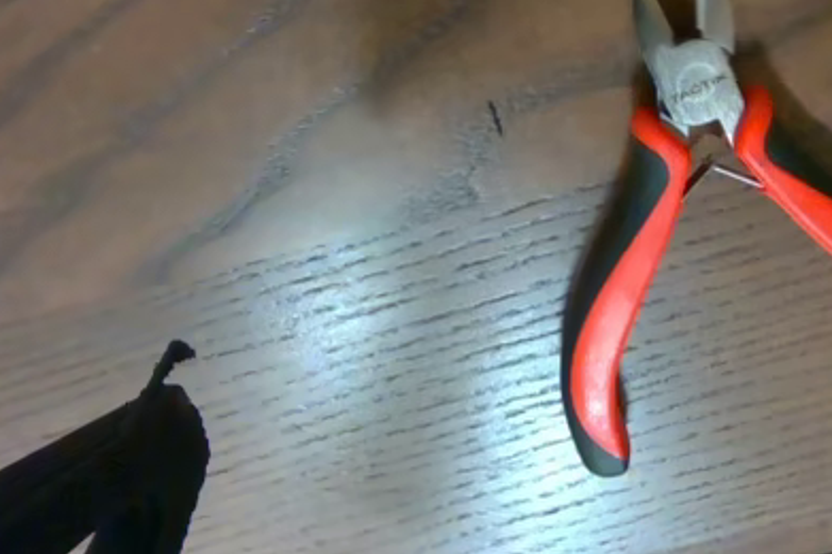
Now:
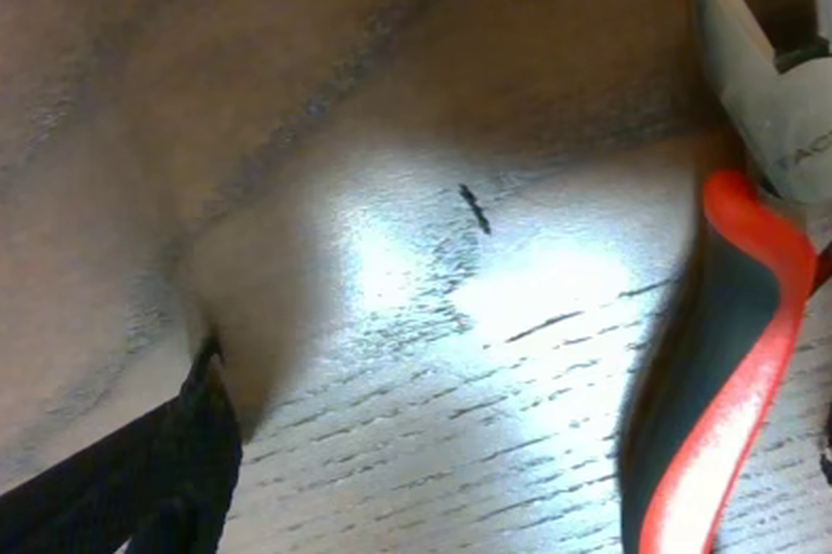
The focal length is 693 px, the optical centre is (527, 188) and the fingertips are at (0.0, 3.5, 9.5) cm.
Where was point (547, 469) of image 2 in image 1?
[515, 320]
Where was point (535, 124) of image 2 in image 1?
[539, 69]
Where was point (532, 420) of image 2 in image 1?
[509, 278]
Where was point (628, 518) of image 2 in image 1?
[564, 365]
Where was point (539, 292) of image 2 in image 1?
[526, 182]
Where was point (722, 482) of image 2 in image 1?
[627, 315]
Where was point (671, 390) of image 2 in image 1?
[602, 256]
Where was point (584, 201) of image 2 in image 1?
[562, 122]
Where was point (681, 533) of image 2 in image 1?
[596, 365]
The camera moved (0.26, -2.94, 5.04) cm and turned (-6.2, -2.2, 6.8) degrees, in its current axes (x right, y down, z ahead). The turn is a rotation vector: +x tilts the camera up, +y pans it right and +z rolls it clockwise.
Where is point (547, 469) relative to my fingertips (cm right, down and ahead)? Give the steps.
Match in image 1: (515, 320)
Lens distortion: small
Without the rotation = (515, 320) rotated by (6.2, 2.2, -6.8) degrees = (553, 243)
Parallax in y = 243 − 469 = -226 px
Pixels from centre = 243 − 188 = 55 px
Depth = (focal length × move down − pixels from centre × move ahead) ÷ parallax = (693 × (-2.94) − 55 × 5.04) ÷ (-226) = (-2037.42 − 277.2) ÷ (-226) = -2314.62 ÷ (-226) = 10.2 cm
Right of the camera = (x − centre x) × depth ÷ focal length = (547 − 527) × 10.2 ÷ 693 = 0.3 cm
Down from the camera = (y − centre y) × depth ÷ focal length = (469 − 188) × 10.2 ÷ 693 = 4.1 cm
Offset = (right, down, depth) − fingertips = (0.3, 4.1, 10.2) − (0.0, 3.5, 9.5) = (0.3, 0.6, 0.7) cm
Is that point where the fingertips would close? yes
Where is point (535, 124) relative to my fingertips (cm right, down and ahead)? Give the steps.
Match in image 1: (539, 69)
Lens distortion: small
Without the rotation = (539, 69) rotated by (6.2, 2.2, -6.8) degrees = (547, -12)
Parallax in y = -12 − 124 = -136 px
Pixels from centre = -12 − 188 = -200 px
Depth = (focal length × move down − pixels from centre × move ahead) ÷ parallax = (693 × (-2.94) − (-200) × 5.04) ÷ (-136) = (-2037.42 − (-1008)) ÷ (-136) = -1029.42 ÷ (-136) = 7.6 cm
Right of the camera = (x − centre x) × depth ÷ focal length = (535 − 527) × 7.6 ÷ 693 = 0.1 cm
Down from the camera = (y − centre y) × depth ÷ focal length = (124 − 188) × 7.6 ÷ 693 = -0.7 cm
Offset = (right, down, depth) − fingertips = (0.1, -0.7, 7.6) − (0.0, 3.5, 9.5) = (0.1, -4.2, -1.9) cm
Is that point where the fingertips would close? no
